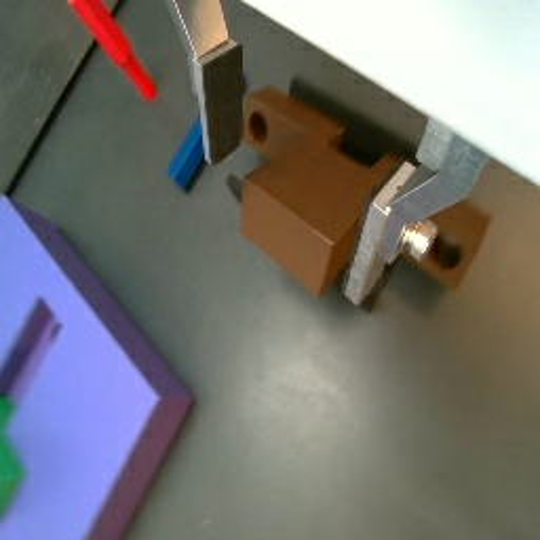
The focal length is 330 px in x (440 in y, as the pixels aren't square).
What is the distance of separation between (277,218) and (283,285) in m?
0.089

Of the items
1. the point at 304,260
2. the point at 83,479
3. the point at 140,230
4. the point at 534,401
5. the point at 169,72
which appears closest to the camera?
the point at 304,260

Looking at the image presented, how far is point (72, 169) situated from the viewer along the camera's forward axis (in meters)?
0.366

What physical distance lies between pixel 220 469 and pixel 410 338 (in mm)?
158

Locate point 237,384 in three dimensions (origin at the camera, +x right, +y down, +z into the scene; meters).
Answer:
(-0.021, 0.067, 0.262)

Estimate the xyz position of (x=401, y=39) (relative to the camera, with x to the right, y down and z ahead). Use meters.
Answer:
(0.028, -0.035, 0.066)

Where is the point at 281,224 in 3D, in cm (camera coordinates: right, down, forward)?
(1.0, -2.0, 18.3)

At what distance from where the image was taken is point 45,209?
0.367m

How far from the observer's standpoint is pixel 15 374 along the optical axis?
0.921 ft

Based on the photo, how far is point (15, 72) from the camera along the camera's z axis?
367mm

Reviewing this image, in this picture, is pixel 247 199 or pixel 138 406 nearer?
pixel 247 199

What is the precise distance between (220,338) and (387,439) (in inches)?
5.41

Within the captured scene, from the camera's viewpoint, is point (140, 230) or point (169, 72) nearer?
point (140, 230)

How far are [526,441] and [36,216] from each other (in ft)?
1.405

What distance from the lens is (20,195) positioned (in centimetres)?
38.4

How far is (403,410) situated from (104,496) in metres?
0.206

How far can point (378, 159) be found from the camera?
23.9cm

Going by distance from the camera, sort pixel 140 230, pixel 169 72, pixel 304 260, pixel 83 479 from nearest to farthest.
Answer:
pixel 304 260
pixel 83 479
pixel 140 230
pixel 169 72

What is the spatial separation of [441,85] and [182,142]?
268 mm

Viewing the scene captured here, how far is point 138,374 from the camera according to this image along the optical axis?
0.747ft

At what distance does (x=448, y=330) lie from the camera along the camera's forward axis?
226 mm

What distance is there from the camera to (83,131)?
37.4cm

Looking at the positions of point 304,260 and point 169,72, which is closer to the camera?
point 304,260
